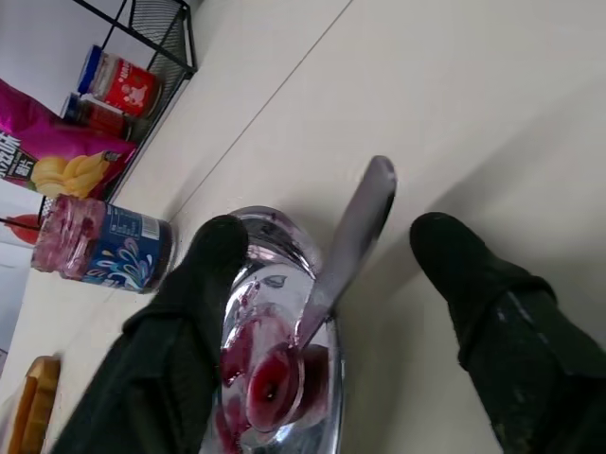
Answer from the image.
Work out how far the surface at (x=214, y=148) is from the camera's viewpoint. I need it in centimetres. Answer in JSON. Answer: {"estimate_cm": 28.0}
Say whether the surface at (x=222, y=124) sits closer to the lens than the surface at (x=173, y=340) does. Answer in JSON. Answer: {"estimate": false}
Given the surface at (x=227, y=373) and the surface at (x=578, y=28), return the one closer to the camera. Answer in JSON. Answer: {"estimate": "surface at (x=578, y=28)"}
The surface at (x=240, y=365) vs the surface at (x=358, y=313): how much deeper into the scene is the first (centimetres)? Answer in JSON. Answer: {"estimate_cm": 4.0}
